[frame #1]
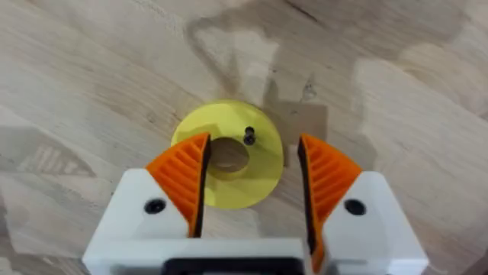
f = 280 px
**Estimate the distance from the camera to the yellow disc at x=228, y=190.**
It's roughly 229 millimetres from the lens.

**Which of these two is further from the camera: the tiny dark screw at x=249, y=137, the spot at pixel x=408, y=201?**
The spot at pixel x=408, y=201, it's more distant.

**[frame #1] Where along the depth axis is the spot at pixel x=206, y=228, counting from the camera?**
It's 258 millimetres away.

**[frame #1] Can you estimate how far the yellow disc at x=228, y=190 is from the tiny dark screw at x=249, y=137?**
About 53 millimetres.

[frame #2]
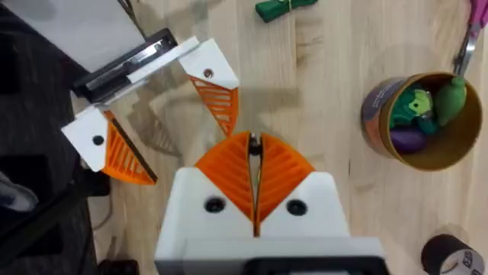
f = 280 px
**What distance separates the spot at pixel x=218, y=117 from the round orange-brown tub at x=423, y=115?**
My estimate is 338 millimetres.

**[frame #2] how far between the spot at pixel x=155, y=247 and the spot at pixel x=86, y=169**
The distance is about 176 millimetres.

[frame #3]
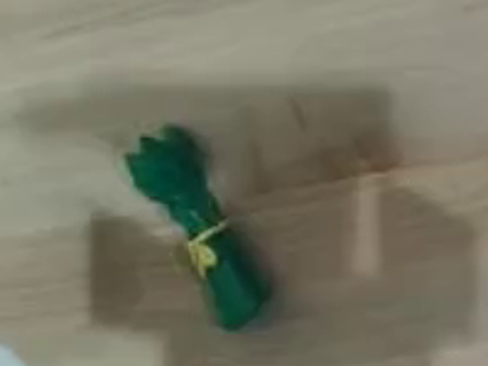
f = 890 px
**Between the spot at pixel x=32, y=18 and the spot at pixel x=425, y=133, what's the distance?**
It comes to 207 millimetres.

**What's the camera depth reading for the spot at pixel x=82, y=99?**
Roughly 454 millimetres from the viewpoint.

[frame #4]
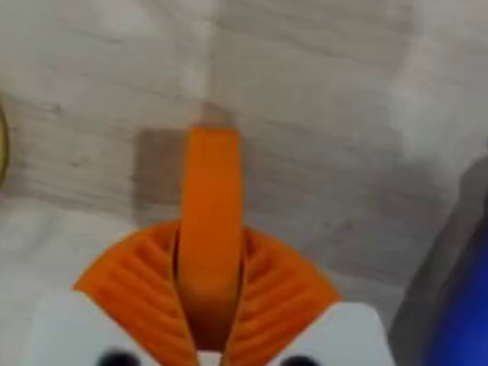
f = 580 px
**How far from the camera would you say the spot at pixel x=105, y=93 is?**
Maybe 228 millimetres.

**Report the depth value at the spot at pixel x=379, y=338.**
I'd say 144 millimetres.

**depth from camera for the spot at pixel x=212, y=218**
Approximately 186 millimetres.

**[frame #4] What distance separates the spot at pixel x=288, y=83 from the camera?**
233 millimetres or so.

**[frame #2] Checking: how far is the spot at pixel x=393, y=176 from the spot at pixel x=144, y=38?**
Around 462 millimetres, point to point.

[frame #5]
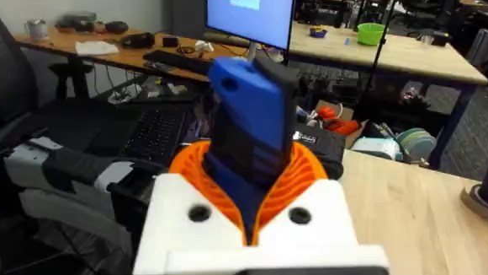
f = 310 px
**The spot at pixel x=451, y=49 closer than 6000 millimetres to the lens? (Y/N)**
Y.

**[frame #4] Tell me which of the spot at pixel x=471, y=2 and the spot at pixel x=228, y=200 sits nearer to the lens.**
Looks like the spot at pixel x=228, y=200.

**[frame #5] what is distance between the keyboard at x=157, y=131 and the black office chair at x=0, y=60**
About 1270 millimetres, straight-line.

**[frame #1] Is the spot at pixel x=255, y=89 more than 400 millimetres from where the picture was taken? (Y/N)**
N.

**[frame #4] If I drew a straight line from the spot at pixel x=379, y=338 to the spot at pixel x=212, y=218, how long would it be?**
My estimate is 65 millimetres.

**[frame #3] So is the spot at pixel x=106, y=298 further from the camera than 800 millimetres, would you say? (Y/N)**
N.

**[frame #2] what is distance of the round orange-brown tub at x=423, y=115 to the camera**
It's roughly 440 millimetres from the lens.

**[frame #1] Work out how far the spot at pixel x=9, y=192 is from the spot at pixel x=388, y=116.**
The distance is about 345 millimetres.

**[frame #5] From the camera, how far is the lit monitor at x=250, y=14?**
The lit monitor at x=250, y=14 sits about 1593 millimetres away.

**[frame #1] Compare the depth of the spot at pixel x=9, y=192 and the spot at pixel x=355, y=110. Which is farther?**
The more distant is the spot at pixel x=9, y=192.

